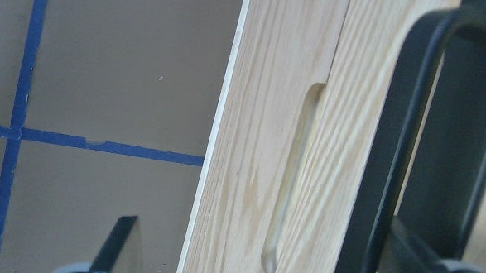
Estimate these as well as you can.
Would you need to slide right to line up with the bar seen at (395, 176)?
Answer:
Yes
